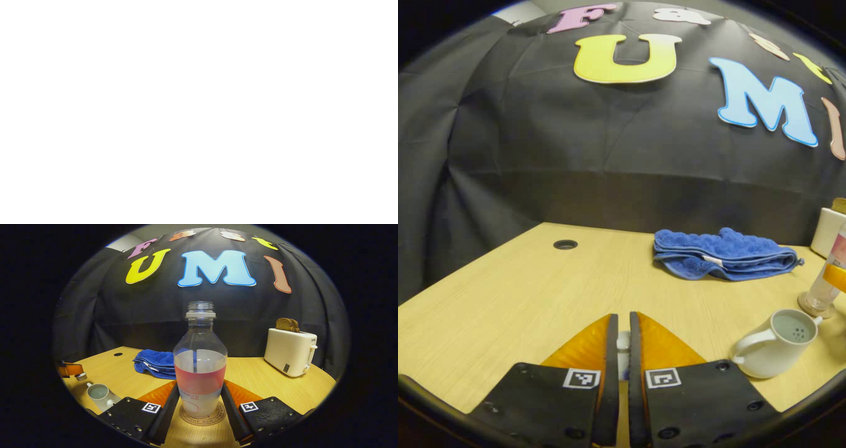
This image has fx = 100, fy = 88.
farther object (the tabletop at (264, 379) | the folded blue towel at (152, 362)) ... The folded blue towel.
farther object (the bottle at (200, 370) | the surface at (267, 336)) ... The surface at (267, 336).
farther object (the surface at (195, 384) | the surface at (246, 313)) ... The surface at (246, 313).
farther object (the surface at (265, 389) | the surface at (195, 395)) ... The surface at (265, 389).
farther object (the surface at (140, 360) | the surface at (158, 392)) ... The surface at (140, 360).
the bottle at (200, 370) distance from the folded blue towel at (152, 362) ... 26.5 centimeters.
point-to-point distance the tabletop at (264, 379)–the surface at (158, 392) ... 28.4 centimeters.
